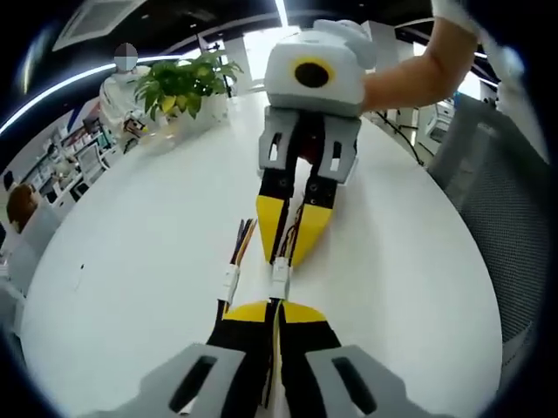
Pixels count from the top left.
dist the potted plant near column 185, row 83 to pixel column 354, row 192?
Straight line: 56.1 centimetres.
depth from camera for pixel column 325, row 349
It's roughly 5.6 centimetres from the lens.
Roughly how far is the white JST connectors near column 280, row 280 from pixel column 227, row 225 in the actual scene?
Roughly 9.7 centimetres.
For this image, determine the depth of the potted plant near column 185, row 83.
The potted plant near column 185, row 83 sits about 39.6 centimetres away.
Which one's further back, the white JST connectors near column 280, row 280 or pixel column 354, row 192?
Pixel column 354, row 192 is further.
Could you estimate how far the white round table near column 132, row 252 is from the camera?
19.1 centimetres or so.
